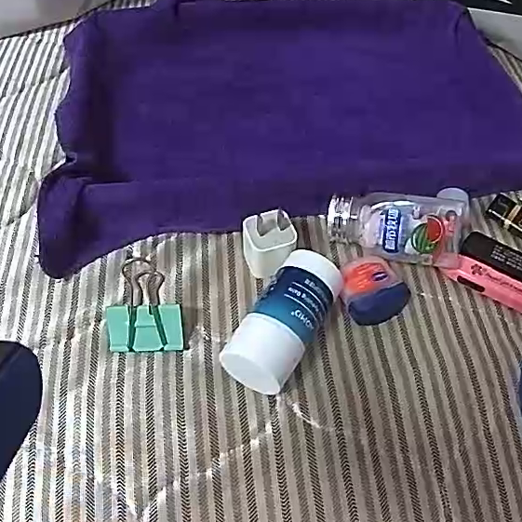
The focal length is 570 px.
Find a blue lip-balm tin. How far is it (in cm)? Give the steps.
Position in the image: (375, 287)
Edge pixels: (362, 259), (385, 321)
Size in the image = √((385 − 362)² + (321 − 259)²) = 66 px
True size ≈ 3.8 cm
Depth = focal length × true size ÷ size in the image = 570 × 3.8 ÷ 66 = 32.8 cm
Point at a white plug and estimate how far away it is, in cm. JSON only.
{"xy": [268, 241], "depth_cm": 32.4}
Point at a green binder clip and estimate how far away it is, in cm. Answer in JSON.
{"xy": [147, 325], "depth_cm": 29.8}
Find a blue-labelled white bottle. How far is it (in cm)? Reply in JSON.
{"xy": [287, 320], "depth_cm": 28.1}
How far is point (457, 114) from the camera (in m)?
0.44
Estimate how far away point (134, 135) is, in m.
0.41
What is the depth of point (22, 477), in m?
0.24
